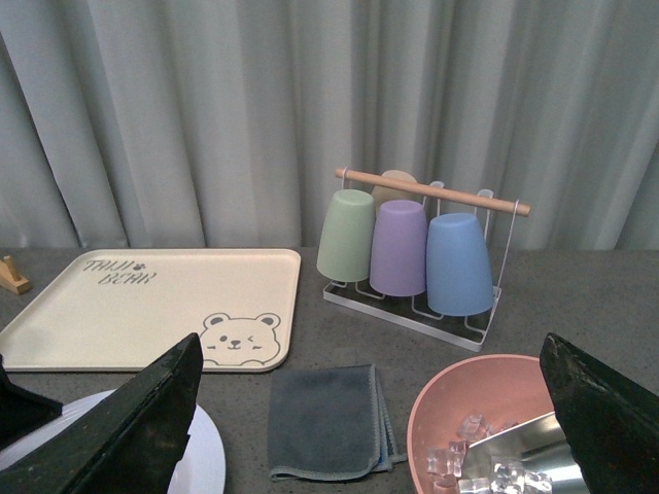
To line up with the gripper, the plate at (200, 472) must be moved to the right in this image.
In this photo, the way the plate at (200, 472) must go, left or right, to reach the pink bowl at (497, 386) is right.
Toward the plate at (200, 472), the pink bowl at (497, 386) must move in the image in this vertical direction: down.
